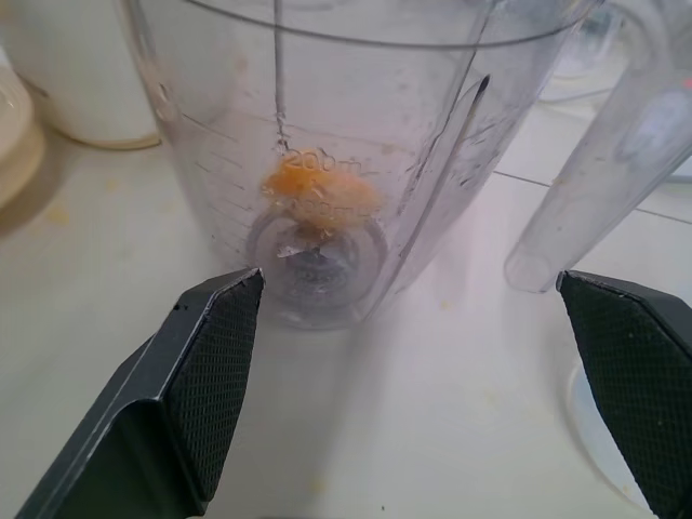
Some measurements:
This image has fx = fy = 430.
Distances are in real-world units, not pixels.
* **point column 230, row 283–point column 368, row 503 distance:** 13 cm.
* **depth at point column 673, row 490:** 7 cm.
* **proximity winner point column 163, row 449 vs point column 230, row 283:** Point column 163, row 449.
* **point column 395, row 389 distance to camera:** 20 cm.
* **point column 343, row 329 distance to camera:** 21 cm.
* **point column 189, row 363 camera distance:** 6 cm.
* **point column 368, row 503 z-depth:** 17 cm.
